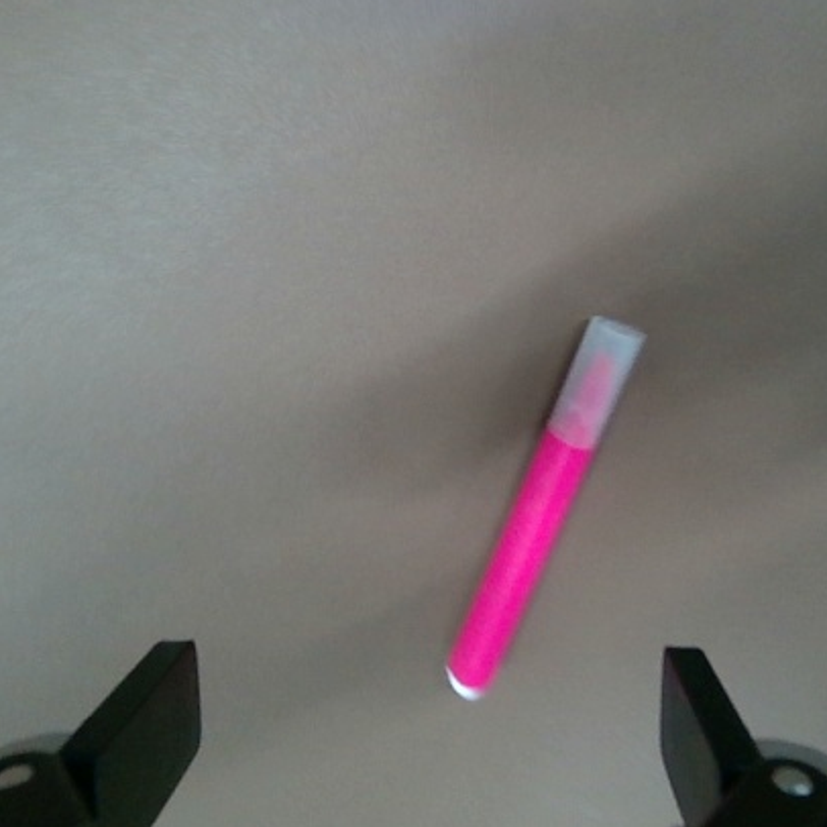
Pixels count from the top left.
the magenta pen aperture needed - 16 millimeters
